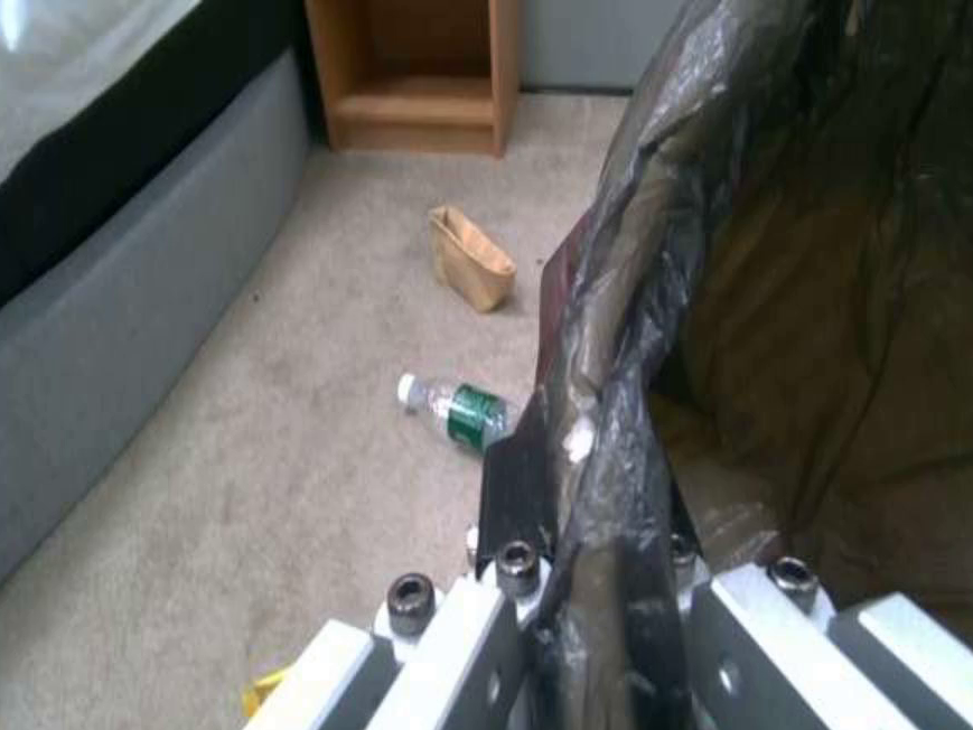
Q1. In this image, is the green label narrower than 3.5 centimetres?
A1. No.

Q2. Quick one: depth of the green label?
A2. I'd estimate 68 centimetres.

